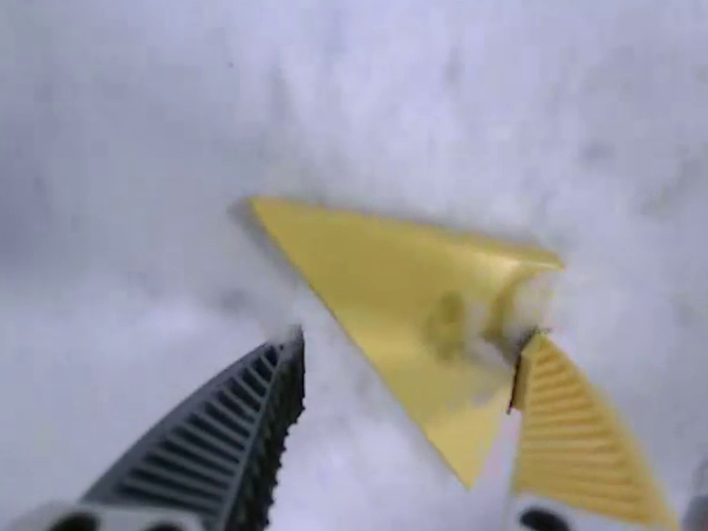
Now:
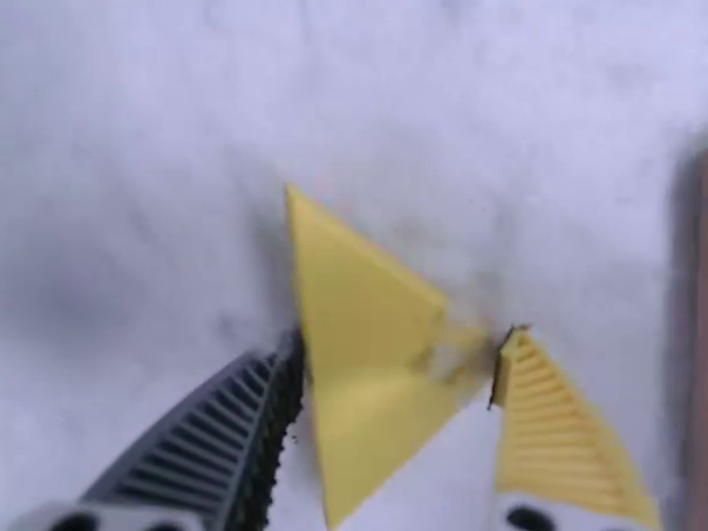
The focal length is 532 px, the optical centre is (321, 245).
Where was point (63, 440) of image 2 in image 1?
[129, 304]
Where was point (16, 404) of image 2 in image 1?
[93, 250]
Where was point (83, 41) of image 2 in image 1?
out of view
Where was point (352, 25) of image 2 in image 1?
out of view
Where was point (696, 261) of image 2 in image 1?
out of view
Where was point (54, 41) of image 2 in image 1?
out of view
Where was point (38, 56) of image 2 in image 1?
out of view
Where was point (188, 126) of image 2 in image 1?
out of view
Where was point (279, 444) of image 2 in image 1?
on the gripper
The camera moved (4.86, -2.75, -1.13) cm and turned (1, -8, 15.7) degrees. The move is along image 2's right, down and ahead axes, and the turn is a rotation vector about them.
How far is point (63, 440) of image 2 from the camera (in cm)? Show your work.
Match in image 1: (129, 304)
Lens distortion: small
Corrected for the turn = (129, 304) rotated by (-1, 8, -15.7) degrees = (231, 349)
Parallax in x = 231 - 63 = 168 px
Pixels from centre = 231 - 321 = -90 px
Depth = (focal length * move right - pixels from centre * move ahead) / parallax = (532 * 4.86 - (-90) * (-1.13)) / 168 = (2585.52 - 101.7) / 168 = 2483.82 / 168 = 14.8 cm
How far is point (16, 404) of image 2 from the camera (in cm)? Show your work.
Match in image 1: (93, 250)
Lens distortion: small
Corrected for the turn = (93, 250) rotated by (-1, 8, -15.7) degrees = (186, 308)
Parallax in x = 186 - 16 = 170 px
Pixels from centre = 186 - 321 = -135 px
Depth = (focal length * move right - pixels from centre * move ahead) / parallax = (532 * 4.86 - (-135) * (-1.13)) / 170 = (2585.52 - 152.55) / 170 = 2432.97 / 170 = 14.3 cm
